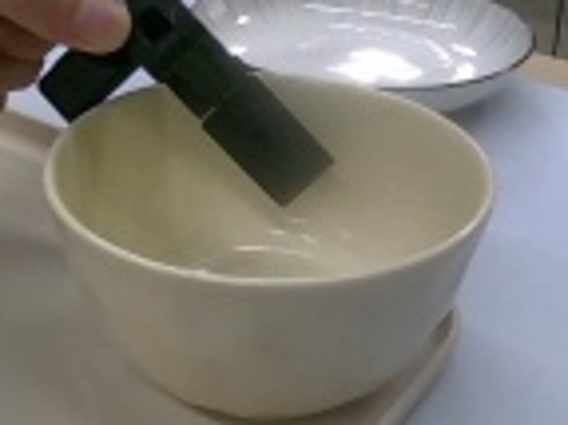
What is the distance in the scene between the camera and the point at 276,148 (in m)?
0.28

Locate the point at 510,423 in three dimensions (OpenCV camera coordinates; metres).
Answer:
(0.065, 0.060, 0.245)

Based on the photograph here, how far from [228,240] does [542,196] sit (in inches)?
5.47

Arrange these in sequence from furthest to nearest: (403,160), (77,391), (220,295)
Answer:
(403,160) → (77,391) → (220,295)

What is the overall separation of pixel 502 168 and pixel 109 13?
0.661 ft

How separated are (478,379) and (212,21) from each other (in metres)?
0.29

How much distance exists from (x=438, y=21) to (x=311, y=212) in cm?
23.9

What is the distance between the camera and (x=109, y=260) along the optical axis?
0.21m

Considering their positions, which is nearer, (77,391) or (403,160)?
(77,391)

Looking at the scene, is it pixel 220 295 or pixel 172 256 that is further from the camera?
pixel 172 256

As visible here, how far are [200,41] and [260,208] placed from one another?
0.228ft

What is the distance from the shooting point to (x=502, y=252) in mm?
321

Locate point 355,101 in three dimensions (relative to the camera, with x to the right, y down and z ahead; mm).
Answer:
(24, -36, 283)

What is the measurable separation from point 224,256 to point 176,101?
0.06 meters

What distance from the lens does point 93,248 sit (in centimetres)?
21.1

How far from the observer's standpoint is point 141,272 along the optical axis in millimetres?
205

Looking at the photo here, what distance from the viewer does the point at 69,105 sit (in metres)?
0.27

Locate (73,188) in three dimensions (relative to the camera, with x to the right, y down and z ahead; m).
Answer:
(-0.061, -0.007, 0.251)

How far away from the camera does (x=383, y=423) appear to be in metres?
0.23

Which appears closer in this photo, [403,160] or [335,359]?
[335,359]

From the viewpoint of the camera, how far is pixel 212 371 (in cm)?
21.9

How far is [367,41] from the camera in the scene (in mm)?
502

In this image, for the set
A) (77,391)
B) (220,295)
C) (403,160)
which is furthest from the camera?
(403,160)
